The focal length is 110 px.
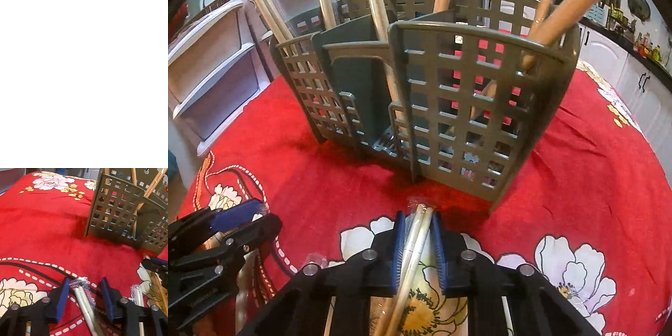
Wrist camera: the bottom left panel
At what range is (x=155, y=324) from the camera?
0.043 metres

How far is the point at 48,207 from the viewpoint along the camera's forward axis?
20.7 cm

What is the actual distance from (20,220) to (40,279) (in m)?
0.123

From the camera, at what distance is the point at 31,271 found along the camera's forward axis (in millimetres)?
114

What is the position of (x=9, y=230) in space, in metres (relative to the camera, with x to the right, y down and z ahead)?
(-0.126, -0.038, 0.145)

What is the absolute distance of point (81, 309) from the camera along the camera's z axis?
100 mm

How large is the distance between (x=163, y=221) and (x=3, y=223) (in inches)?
11.28

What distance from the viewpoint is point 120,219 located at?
0.152 m

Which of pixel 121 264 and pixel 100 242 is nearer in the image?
pixel 121 264

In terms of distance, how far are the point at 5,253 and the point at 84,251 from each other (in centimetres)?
11.6

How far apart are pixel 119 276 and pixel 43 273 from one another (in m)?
0.099

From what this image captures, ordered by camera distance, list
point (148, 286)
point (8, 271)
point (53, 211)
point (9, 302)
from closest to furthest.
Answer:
point (9, 302), point (8, 271), point (148, 286), point (53, 211)

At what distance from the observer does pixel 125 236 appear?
0.175 meters

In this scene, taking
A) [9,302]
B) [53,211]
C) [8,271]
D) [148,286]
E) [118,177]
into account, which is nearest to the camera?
[9,302]

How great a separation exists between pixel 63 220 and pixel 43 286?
0.406ft

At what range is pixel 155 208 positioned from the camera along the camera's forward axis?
125mm

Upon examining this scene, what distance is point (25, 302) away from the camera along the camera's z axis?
0.091m

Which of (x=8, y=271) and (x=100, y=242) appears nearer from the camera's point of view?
(x=8, y=271)

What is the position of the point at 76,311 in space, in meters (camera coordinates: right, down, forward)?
(-0.007, 0.062, 0.098)

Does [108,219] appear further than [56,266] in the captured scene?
Yes

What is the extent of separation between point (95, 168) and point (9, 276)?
179.4cm

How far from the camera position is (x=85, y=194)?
0.301 meters

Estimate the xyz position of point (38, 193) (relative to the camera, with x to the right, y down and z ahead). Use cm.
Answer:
(-13.5, -17.7, 26.0)
